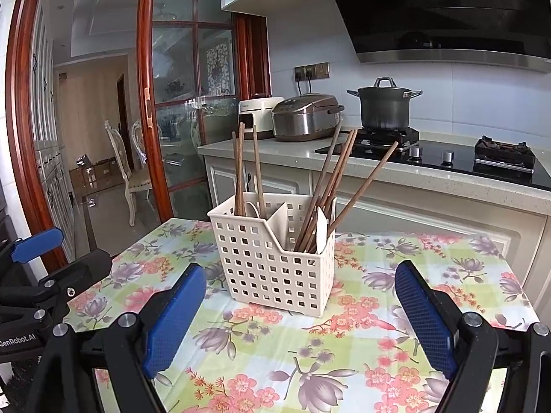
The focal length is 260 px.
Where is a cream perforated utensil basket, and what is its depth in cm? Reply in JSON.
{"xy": [262, 270], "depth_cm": 32.7}
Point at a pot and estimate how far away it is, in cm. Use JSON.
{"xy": [384, 104], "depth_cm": 86.1}
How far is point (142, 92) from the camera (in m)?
1.15
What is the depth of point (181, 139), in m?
1.44
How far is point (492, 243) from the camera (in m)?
0.45
